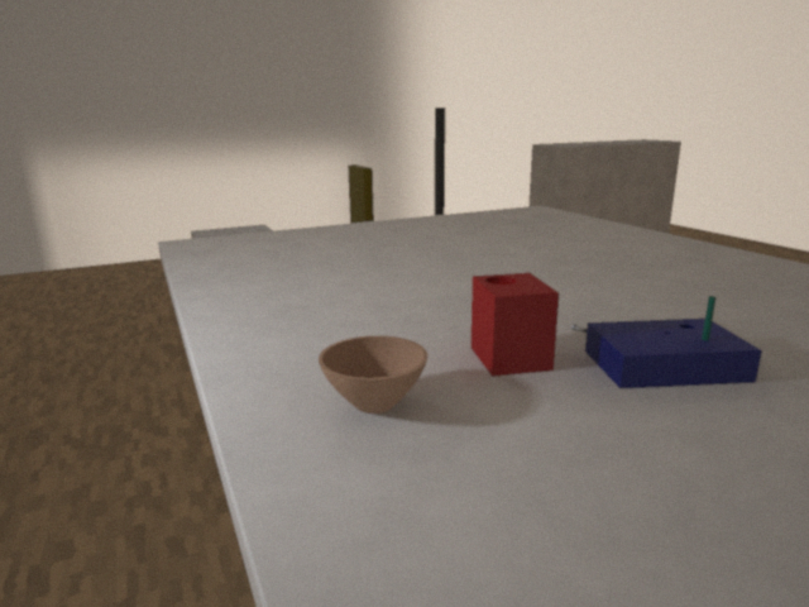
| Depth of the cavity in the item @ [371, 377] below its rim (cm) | 3.8 |
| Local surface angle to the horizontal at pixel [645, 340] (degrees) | 0 |
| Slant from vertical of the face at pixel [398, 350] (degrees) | 25 |
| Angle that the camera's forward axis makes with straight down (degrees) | 72 |
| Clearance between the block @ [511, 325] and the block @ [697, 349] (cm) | 4.6 |
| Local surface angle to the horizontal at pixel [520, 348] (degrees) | 90 |
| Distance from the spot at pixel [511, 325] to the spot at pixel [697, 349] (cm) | 16.3 |
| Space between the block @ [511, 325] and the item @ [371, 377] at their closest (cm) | 7.3 |
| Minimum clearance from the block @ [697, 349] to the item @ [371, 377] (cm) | 17.1 |
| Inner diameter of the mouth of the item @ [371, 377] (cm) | 8.3 |
